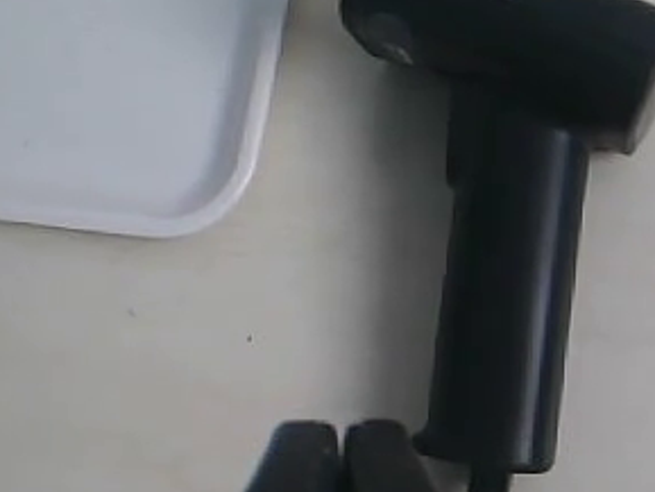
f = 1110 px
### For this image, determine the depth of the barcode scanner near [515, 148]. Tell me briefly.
That's 328 mm.

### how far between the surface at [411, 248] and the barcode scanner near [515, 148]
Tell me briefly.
Close to 58 mm.

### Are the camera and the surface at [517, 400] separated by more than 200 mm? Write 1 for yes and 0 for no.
1

